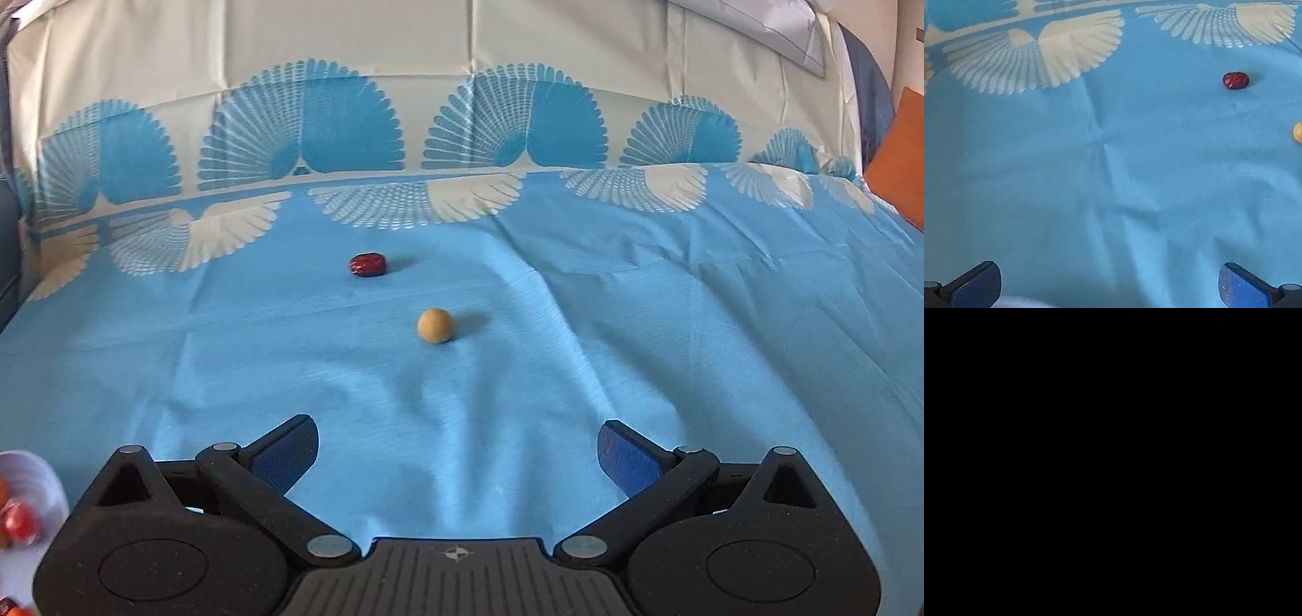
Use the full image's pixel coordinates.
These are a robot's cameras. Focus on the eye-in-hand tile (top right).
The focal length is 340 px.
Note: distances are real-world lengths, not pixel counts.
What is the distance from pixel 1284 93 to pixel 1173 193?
20.2 cm

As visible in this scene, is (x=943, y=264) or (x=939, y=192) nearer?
(x=943, y=264)

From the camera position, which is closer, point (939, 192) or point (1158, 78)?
point (939, 192)

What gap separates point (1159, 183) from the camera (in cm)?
31.4

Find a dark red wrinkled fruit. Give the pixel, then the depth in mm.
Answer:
(1236, 80), 370 mm

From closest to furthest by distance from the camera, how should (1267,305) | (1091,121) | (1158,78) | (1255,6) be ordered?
(1267,305) → (1091,121) → (1158,78) → (1255,6)

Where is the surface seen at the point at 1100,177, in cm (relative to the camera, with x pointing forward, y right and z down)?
(32.4, -1.2, 2.2)

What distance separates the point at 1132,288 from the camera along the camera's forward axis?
25.6 centimetres

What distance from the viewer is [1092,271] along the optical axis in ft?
0.882

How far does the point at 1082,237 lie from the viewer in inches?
11.35

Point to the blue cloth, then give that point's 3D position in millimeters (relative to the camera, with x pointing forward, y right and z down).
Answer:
[1100,176], at (325, -13, 22)

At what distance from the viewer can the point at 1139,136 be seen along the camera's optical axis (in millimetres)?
349

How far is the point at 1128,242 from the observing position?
0.281 m

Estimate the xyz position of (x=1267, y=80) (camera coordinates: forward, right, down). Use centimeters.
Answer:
(38.5, 19.3, -9.5)

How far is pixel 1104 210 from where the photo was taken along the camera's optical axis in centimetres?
30.3

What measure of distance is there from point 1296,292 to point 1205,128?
27.5 centimetres

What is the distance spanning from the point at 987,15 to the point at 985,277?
1.422ft

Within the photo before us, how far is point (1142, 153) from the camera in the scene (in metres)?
0.336

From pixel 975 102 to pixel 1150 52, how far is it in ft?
0.779
